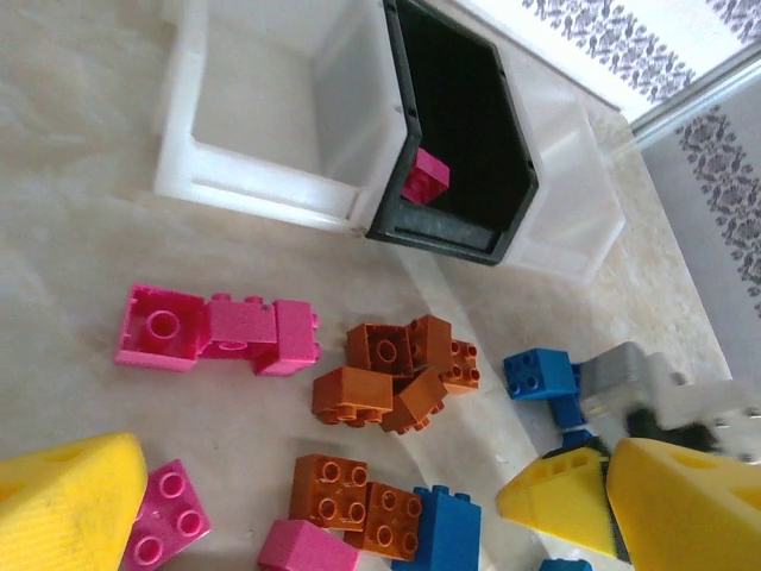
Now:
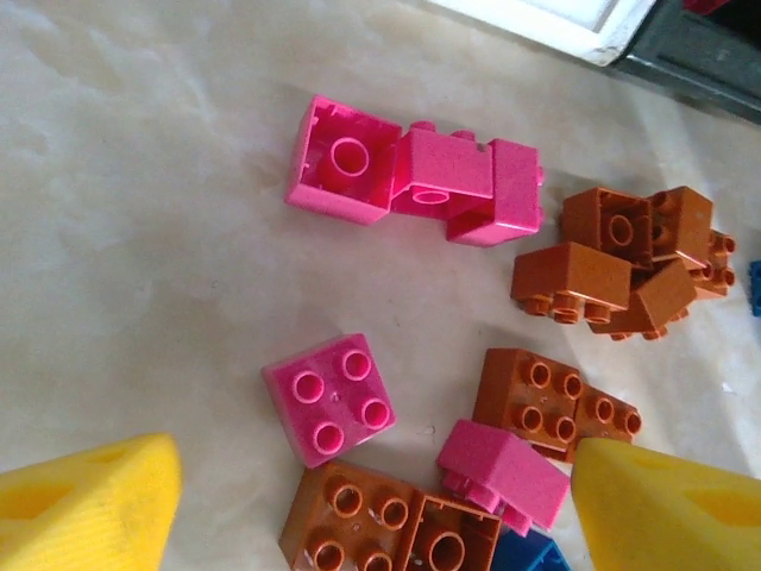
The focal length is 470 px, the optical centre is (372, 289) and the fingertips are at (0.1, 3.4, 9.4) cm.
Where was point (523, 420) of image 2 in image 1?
[320, 510]
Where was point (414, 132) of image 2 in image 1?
[212, 303]
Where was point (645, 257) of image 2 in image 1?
[408, 368]
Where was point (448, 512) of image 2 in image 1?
out of view
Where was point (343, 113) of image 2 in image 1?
[157, 293]
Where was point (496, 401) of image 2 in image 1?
[301, 499]
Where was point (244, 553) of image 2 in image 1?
out of view
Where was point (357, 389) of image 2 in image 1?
[176, 506]
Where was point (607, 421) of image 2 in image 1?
[392, 509]
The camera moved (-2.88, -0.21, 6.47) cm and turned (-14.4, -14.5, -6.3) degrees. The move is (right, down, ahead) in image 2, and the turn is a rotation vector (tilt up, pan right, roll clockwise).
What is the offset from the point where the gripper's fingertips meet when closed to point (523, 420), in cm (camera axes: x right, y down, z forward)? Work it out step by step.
Match in image 1: (320, 510)
Lens distortion: small
Without the rotation = (320, 510) rotated by (14.4, 14.5, 6.3) degrees = (423, 378)
Parallax in x = 423 - 523 = -100 px
Pixels from centre = 423 - 372 = 51 px
Depth = (focal length · move right - pixels from centre · move ahead) / parallax = (470 · (-2.88) - 51 · 6.47) / (-100) = (-1353.6 - 329.97) / (-100) = -1683.57 / (-100) = 16.8 cm
Right of the camera = (x - centre x) · depth / focal length = (523 - 372) · 16.8 / 470 = 5.4 cm
Down from the camera = (y - centre y) · depth / focal length = (420 - 289) · 16.8 / 470 = 4.7 cm
Offset = (right, down, depth) - fingertips = (5.4, 4.7, 16.8) - (0.1, 3.4, 9.4) = (5.3, 1.3, 7.4) cm
Between the fingers? no
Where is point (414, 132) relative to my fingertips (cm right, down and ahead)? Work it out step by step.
Match in image 1: (212, 303)
Lens distortion: small
Without the rotation = (212, 303) rotated by (14.4, 14.5, 6.3) degrees = (340, 174)
Parallax in x = 340 - 414 = -74 px
Pixels from centre = 340 - 372 = -32 px
Depth = (focal length · move right - pixels from centre · move ahead) / parallax = (470 · (-2.88) - (-32) · 6.47) / (-74) = (-1353.6 - (-207.04)) / (-74) = -1146.56 / (-74) = 15.5 cm
Right of the camera = (x - centre x) · depth / focal length = (414 - 372) · 15.5 / 470 = 1.4 cm
Down from the camera = (y - centre y) · depth / focal length = (132 - 289) · 15.5 / 470 = -5.2 cm
Offset = (right, down, depth) - fingertips = (1.4, -5.2, 15.5) - (0.1, 3.4, 9.4) = (1.3, -8.6, 6.1) cm
Between the fingers? no
